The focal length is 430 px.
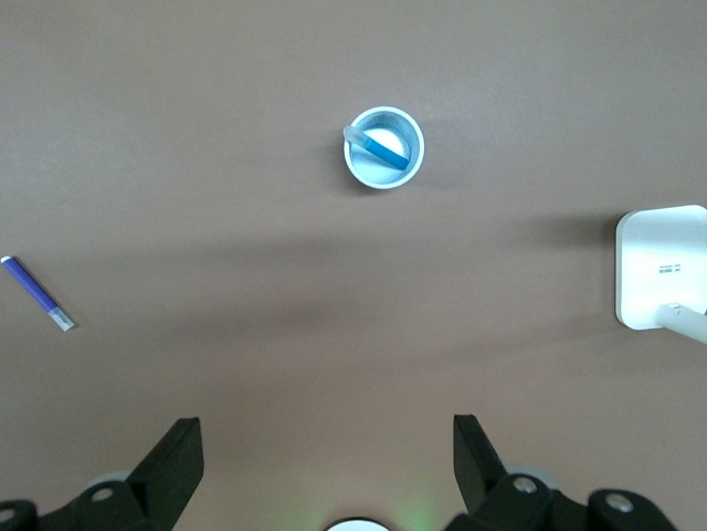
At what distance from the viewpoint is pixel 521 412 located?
0.650 meters

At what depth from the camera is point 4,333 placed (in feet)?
2.085

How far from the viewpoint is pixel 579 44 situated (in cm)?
54.3

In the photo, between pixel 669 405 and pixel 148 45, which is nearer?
pixel 148 45

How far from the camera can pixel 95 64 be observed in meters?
0.557

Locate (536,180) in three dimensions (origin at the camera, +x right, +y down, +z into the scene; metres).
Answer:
(0.245, -0.117, 0.578)

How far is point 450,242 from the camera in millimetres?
598

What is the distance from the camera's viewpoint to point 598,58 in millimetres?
545

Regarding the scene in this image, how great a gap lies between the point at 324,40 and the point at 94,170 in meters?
0.359

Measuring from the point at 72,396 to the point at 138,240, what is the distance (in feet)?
0.905

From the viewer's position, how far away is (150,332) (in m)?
0.632

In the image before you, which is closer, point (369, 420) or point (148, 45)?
point (148, 45)

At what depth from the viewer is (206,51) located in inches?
21.71

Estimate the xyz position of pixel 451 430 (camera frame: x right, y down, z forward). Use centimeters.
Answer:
(14.7, 25.2, 65.8)

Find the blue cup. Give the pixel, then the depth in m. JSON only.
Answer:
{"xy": [412, 166], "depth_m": 0.491}

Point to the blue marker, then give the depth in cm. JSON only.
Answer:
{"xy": [381, 147], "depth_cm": 52.7}

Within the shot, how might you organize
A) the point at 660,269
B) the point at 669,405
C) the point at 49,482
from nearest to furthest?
the point at 660,269
the point at 669,405
the point at 49,482

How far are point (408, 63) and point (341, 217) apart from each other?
217mm

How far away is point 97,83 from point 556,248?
0.661 meters
